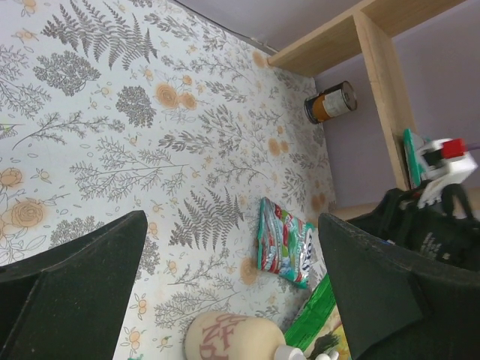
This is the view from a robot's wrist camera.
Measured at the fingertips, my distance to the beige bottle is 260 mm.
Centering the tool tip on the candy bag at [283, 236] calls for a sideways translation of 90 mm to the right.
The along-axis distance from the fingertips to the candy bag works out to 186 mm.
